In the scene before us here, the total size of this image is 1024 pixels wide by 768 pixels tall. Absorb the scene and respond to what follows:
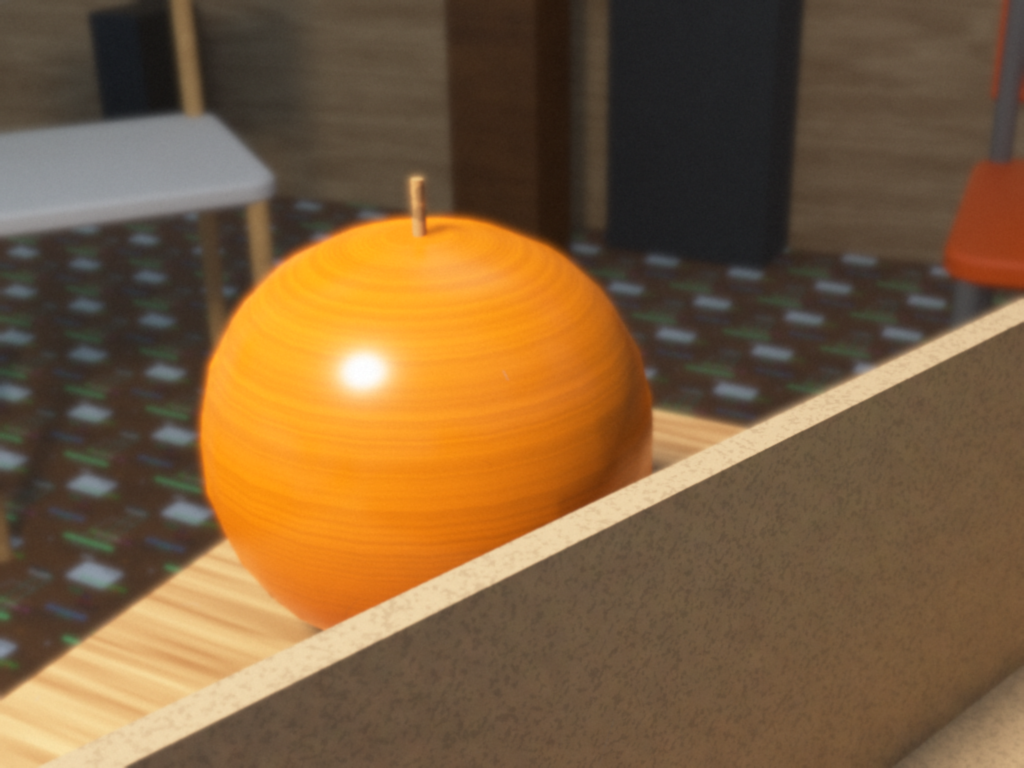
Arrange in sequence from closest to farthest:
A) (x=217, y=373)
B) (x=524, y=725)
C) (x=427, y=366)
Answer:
(x=524, y=725) < (x=427, y=366) < (x=217, y=373)

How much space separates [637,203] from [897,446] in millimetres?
2658

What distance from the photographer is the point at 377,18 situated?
301.3cm

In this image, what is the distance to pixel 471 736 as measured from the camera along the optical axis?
0.494 ft

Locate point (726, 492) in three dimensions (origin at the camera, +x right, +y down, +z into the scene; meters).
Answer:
(0.026, 0.013, 0.169)

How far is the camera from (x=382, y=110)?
3096 millimetres

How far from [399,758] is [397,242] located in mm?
116

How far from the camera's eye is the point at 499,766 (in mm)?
155

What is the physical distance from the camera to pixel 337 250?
0.796 ft

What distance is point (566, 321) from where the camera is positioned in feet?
0.77

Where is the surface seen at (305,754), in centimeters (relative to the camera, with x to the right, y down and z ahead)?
(-2.0, 3.6, 13.4)

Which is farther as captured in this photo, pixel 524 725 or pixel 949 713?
pixel 949 713

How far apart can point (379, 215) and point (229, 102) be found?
0.47 meters

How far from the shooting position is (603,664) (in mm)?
163

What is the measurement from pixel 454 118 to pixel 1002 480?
2.51m

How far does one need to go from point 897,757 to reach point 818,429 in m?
0.07

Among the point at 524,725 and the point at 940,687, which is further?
the point at 940,687

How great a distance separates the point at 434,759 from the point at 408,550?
0.08 metres

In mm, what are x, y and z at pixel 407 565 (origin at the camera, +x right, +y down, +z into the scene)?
(-17, 29, 224)

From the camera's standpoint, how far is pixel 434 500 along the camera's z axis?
8.64 inches

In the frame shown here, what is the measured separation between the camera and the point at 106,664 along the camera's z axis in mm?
260

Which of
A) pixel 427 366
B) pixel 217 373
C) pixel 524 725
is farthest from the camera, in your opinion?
pixel 217 373
